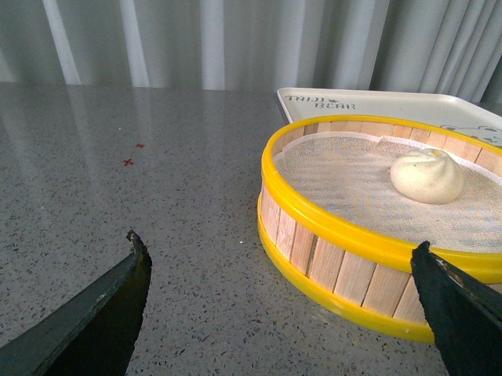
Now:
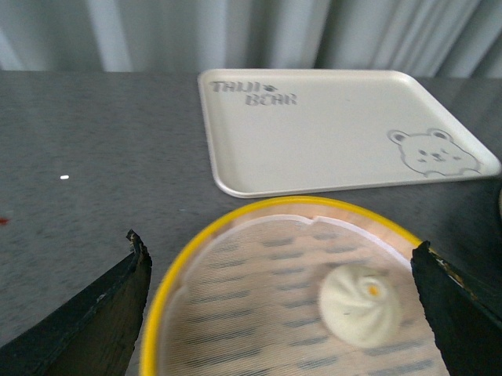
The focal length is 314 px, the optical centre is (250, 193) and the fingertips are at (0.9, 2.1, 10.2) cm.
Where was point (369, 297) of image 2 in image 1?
[433, 155]
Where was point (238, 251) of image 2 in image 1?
[320, 154]
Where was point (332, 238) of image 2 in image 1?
[397, 153]
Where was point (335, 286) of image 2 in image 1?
[403, 158]
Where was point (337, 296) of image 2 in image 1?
[405, 159]
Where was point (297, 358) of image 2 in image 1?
[376, 203]
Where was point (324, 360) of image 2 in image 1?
[399, 206]
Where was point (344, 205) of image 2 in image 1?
[405, 122]
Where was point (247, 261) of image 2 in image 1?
[328, 160]
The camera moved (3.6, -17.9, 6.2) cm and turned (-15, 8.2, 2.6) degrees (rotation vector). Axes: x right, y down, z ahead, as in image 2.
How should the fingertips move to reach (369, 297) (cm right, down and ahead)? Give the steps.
Match in image 1: (433, 155)
Lens distortion: small
With the camera's turn undone = (433, 155) rotated by (15, -8.2, -2.6) degrees = (383, 65)
Parallax in y = 65 - 297 = -232 px
Pixels from centre = 65 - 193 = -128 px
Depth = (focal length * move down - pixels from centre * move ahead) / parallax = (314 * (-17.9) - (-128) * 6.2) / (-232) = (-5620.6 - (-793.6)) / (-232) = -4827 / (-232) = 20.8 cm
Right of the camera = (x - centre x) * depth / focal length = (369 - 250) * 20.8 / 314 = 7.9 cm
Down from the camera = (y - centre y) * depth / focal length = (297 - 193) * 20.8 / 314 = 6.9 cm
Offset = (right, down, depth) - fingertips = (7.9, 6.9, 20.8) - (0.9, 2.1, 10.2) = (7.0, 4.8, 10.6) cm
Would closing now pinch that exact spot? no
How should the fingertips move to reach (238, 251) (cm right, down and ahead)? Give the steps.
Match in image 1: (320, 154)
Lens distortion: small
With the camera's turn undone = (320, 154) rotated by (15, -8.2, -2.6) degrees = (273, 65)
Parallax in y = 65 - 251 = -186 px
Pixels from centre = 65 - 193 = -128 px
Depth = (focal length * move down - pixels from centre * move ahead) / parallax = (314 * (-17.9) - (-128) * 6.2) / (-186) = (-5620.6 - (-793.6)) / (-186) = -4827 / (-186) = 26.0 cm
Right of the camera = (x - centre x) * depth / focal length = (238 - 250) * 26.0 / 314 = -1.0 cm
Down from the camera = (y - centre y) * depth / focal length = (251 - 193) * 26.0 / 314 = 4.8 cm
Offset = (right, down, depth) - fingertips = (-1.0, 4.8, 26.0) - (0.9, 2.1, 10.2) = (-1.9, 2.7, 15.8) cm
Would closing now pinch that exact spot? no
